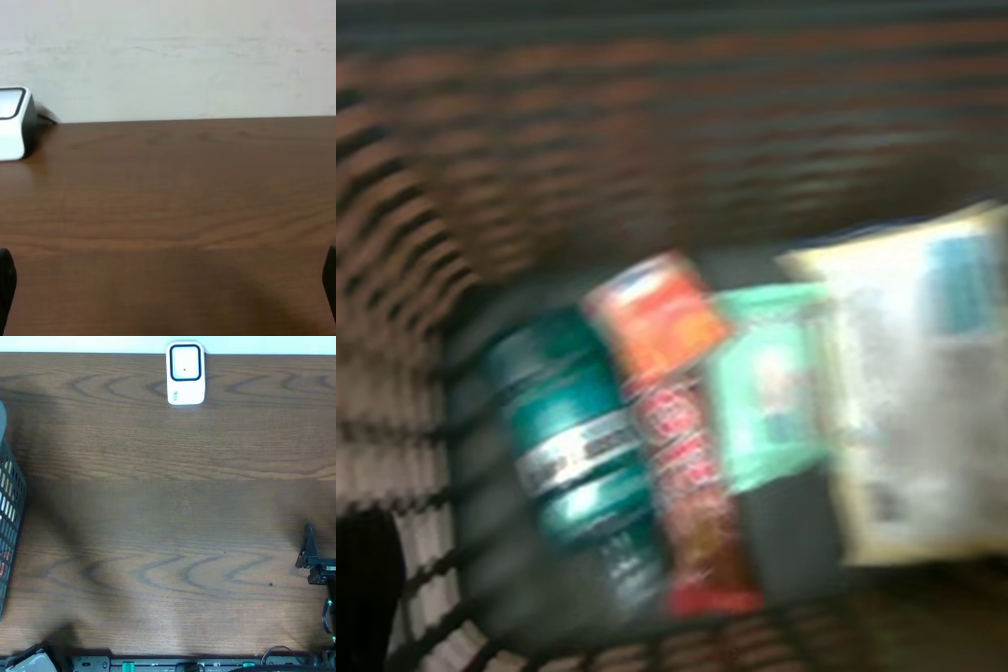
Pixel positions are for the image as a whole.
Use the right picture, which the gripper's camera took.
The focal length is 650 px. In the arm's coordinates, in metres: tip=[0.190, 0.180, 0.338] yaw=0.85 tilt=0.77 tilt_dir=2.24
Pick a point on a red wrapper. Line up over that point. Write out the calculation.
Red wrapper: pixel (669, 429)
Where the gripper would land: (613, 522)
Offset right in the picture ≈ 0.033 m
Offset up in the picture ≈ 0.057 m
Picture right, in the arm's axes = (cos(yaw), sin(yaw)) = (cos(0.85), sin(0.85)) = (0.660, 0.751)
Picture up, in the arm's axes = (-sin(yaw), cos(yaw)) = (-0.751, 0.660)
Move = offset right · picture right + offset up · picture up = 0.033 · (0.660, 0.751) + 0.057 · (-0.751, 0.660) = (-0.021, 0.062) m
Goal = tip + move = (0.190, 0.180) + (-0.021, 0.062) = (0.169, 0.242) m
Length of the move = √((-0.021)² + 0.062²) = 0.065 m
Lined up already (within 0.02 m)? 0.065 ≥ 0.02, so no
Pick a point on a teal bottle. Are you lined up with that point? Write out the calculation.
Teal bottle: pixel (563, 449)
Where the gripper would land: (613, 522)
Offset right in the picture ≈ -0.031 m
Offset up in the picture ≈ 0.041 m
Picture right, in the arm's axes = (cos(yaw), sin(yaw)) = (cos(0.85), sin(0.85)) = (0.660, 0.751)
Picture up, in the arm's axes = (-sin(yaw), cos(yaw)) = (-0.751, 0.660)
Move = offset right · picture right + offset up · picture up = -0.031 · (0.660, 0.751) + 0.041 · (-0.751, 0.660) = (-0.051, 0.004) m
Goal = tip + move = (0.190, 0.180) + (-0.051, 0.004) = (0.139, 0.184) m
Length of the move = √((-0.051)² + 0.004²) = 0.051 m
Lined up (within 0.02 m)? 0.051 ≥ 0.02, so no
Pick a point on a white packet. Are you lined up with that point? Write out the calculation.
White packet: pixel (927, 391)
Where the gripper would land: (613, 522)
Offset right in the picture ≈ 0.190 m
Offset up in the picture ≈ 0.081 m
Picture right, in the arm's axes = (cos(yaw), sin(yaw)) = (cos(0.85), sin(0.85)) = (0.660, 0.751)
Picture up, in the arm's axes = (-sin(yaw), cos(yaw)) = (-0.751, 0.660)
Move = offset right · picture right + offset up · picture up = 0.190 · (0.660, 0.751) + 0.081 · (-0.751, 0.660) = (0.065, 0.196) m
Goal = tip + move = (0.190, 0.180) + (0.065, 0.196) = (0.255, 0.376) m
Length of the move = √(0.065² + 0.196²) = 0.206 m
Lined up (within 0.02 m)? 0.206 ≥ 0.02, so no
